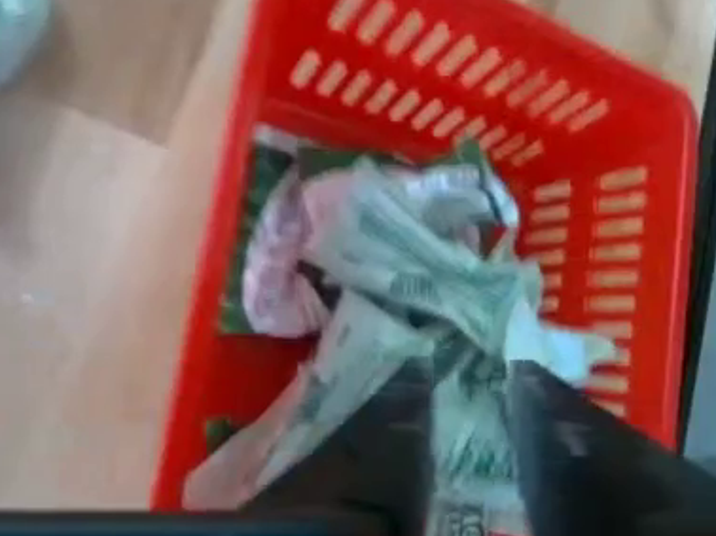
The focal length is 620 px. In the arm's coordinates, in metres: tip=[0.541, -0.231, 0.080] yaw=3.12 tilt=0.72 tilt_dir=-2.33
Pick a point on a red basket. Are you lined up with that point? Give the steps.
Red basket: pixel (400, 61)
Where the gripper would land, going straight down: (336, 390)
Error right in the image ≈ -0.002 m
Error up in the image ≈ 0.077 m
Image right, in the arm's axes = (cos(yaw), sin(yaw)) = (cos(3.12), sin(3.12)) = (-1.000, 0.022)
Image up, in the arm's axes = (-sin(yaw), cos(yaw)) = (-0.022, -1.000)
Move = error right · image right + error up · image up = -0.002 · (-1.000, 0.022) + 0.077 · (-0.022, -1.000) = (0.000, -0.077) m
Goal = tip + move = (0.541, -0.231) + (0.000, -0.077) = (0.541, -0.308) m
Length of the move = √(0.000² + (-0.077)²) = 0.077 m
Lined up (within 0.02 m)? 0.077 ≥ 0.02, so no
